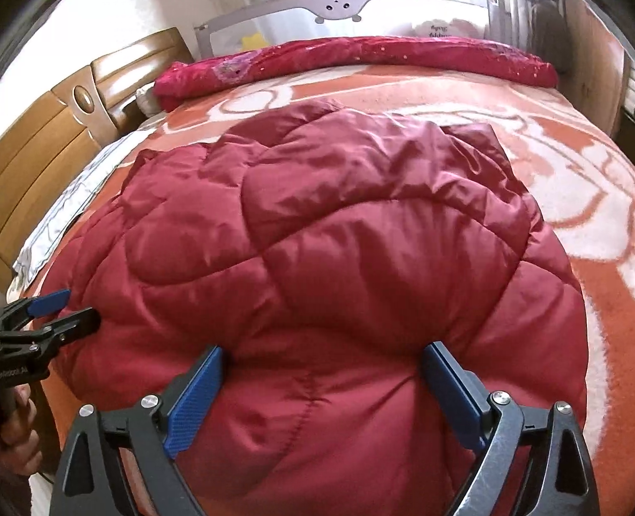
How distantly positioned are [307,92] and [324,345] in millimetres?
689

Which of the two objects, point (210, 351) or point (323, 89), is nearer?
point (210, 351)

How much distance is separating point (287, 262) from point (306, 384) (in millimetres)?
51

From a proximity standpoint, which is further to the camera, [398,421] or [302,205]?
[302,205]

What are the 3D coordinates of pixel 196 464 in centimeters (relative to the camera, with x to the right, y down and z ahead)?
(-5.0, 8.2, 7.0)

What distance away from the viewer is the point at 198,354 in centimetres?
10.5

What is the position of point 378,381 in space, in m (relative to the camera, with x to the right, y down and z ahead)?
(0.025, 0.050, 0.094)

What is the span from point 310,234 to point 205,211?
6.3cm

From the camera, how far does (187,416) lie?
0.222ft

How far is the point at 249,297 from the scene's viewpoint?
104 millimetres

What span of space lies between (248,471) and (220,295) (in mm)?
75

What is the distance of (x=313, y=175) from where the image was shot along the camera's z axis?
5.24 inches

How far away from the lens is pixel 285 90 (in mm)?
646

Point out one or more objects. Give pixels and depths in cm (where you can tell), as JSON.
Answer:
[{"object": "wooden headboard", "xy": [47, 135]}, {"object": "rolled red quilt", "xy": [360, 56], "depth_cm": 71.7}, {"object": "dark red quilted puffer jacket", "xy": [340, 239], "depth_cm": 10.7}]

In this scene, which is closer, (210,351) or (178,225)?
(210,351)

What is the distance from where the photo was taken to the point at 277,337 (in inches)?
4.03

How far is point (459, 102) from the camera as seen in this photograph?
1.385ft

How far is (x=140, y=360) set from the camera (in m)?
0.092
